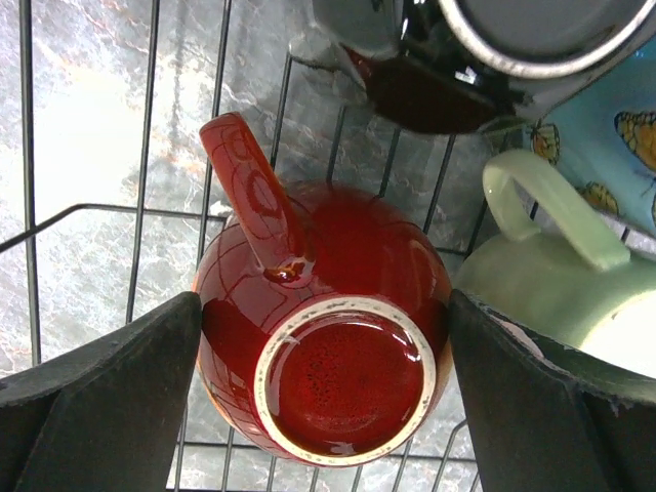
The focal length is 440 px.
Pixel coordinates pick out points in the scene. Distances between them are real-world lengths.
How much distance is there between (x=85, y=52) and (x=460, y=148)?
17.9 cm

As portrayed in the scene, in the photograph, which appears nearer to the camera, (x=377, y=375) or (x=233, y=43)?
(x=377, y=375)

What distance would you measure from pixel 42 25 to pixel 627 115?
0.733 ft

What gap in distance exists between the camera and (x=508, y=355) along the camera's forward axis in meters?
0.098

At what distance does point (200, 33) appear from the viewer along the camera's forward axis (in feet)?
0.633

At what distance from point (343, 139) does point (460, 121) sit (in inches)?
4.82

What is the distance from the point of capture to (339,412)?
5.04 inches

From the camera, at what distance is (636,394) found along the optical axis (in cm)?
6.5

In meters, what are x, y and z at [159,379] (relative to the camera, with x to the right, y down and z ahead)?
(-0.042, 0.033, 0.110)

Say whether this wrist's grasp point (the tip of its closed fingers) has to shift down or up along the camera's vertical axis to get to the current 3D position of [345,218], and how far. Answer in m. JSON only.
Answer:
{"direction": "up", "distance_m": 0.027}

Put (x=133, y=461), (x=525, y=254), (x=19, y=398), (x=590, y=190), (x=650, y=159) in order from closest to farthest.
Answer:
(x=19, y=398) → (x=133, y=461) → (x=650, y=159) → (x=590, y=190) → (x=525, y=254)

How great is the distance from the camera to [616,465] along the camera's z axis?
2.46 inches

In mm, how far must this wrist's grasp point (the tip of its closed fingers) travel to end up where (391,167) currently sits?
101

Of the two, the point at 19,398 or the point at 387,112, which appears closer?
the point at 19,398

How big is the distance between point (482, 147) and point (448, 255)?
2.38 inches

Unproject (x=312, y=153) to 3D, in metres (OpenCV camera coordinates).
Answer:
(-0.008, -0.045, 0.217)

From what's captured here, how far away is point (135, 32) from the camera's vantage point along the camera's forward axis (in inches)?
7.47

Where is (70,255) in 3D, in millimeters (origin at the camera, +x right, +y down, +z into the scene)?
(-129, 5, 221)

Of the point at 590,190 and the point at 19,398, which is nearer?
the point at 19,398

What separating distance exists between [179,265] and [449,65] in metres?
0.183

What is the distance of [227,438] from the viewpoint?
0.882ft

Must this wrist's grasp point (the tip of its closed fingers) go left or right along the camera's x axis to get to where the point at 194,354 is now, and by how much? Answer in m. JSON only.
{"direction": "left", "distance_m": 0.040}

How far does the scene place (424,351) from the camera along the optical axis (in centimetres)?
12.7

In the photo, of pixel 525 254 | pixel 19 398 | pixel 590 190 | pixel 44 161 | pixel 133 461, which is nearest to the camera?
pixel 19 398

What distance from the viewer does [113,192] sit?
0.212 meters

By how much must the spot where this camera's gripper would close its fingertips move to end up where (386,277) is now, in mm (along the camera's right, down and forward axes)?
(18, -10, -24)

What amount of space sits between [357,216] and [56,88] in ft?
0.502
